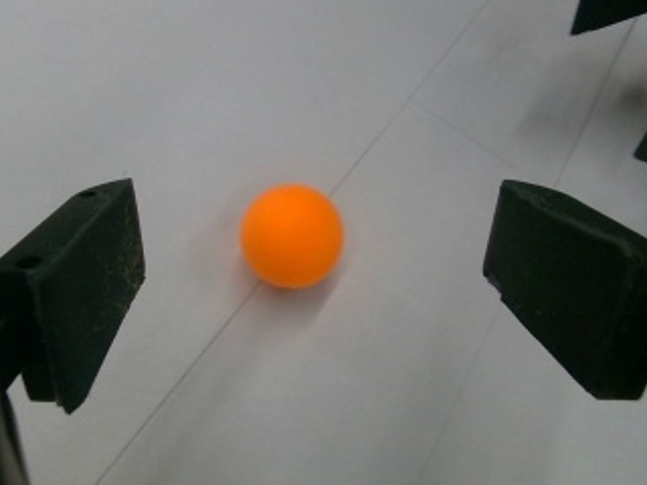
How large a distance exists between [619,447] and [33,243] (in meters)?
0.223

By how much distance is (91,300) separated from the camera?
0.075m

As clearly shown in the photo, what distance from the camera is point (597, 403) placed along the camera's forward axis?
195mm

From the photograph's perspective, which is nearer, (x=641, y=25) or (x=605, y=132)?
(x=605, y=132)

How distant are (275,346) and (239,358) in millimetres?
15

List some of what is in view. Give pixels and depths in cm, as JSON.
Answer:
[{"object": "ball", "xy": [292, 235], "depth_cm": 15.4}]

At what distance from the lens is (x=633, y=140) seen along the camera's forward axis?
0.284 meters

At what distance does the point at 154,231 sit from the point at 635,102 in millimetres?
313

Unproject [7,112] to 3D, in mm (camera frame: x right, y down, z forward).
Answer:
(-143, -59, 185)

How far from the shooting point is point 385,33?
0.276 metres

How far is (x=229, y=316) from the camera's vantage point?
6.74 inches

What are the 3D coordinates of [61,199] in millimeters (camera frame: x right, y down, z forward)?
(-110, -18, 174)

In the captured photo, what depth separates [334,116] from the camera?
23.3cm

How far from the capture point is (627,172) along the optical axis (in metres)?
0.269

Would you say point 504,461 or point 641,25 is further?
point 641,25

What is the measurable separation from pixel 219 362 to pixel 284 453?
0.040m

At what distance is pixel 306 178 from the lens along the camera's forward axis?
0.210 meters

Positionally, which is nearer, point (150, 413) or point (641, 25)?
point (150, 413)
